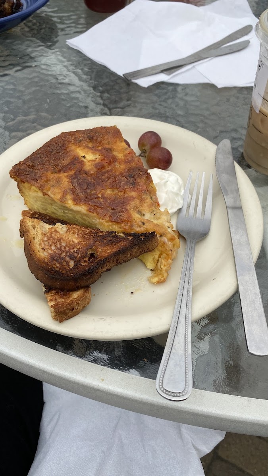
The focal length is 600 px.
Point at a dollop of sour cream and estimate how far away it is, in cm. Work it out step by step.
Location: (168, 189)
Edge pixels: (159, 168), (176, 211)
Apparent size = √((176 − 159)² + (211 − 168)²) = 46 px
Physical size ≈ 4.2 cm
Depth = focal length × physical size / apparent size = 600 × 4.2 / 46 = 54.8 cm
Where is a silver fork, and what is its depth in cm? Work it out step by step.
Location: (181, 318)
Edge pixels: (171, 398), (198, 173)
Apparent size = √((198 − 171)² + (398 − 173)²) = 227 px
Physical size ≈ 16.6 cm
Depth = focal length × physical size / apparent size = 600 × 16.6 / 227 = 43.9 cm
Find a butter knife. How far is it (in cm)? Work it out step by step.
Location: (193, 56)
Edge pixels: (127, 79), (251, 28)
Apparent size = √((251 − 127)² + (79 − 28)²) = 134 px
Physical size ≈ 15.6 cm
Depth = focal length × physical size / apparent size = 600 × 15.6 / 134 = 69.9 cm
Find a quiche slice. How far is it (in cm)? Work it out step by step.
Location: (98, 189)
Edge pixels: (37, 150), (178, 242)
Apparent size = √((178 − 37)² + (242 − 150)²) = 168 px
Physical size ≈ 15.0 cm
Depth = focal length × physical size / apparent size = 600 × 15.0 / 168 = 53.6 cm
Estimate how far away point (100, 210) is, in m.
0.514
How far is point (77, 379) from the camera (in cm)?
45.5
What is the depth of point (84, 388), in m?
0.457
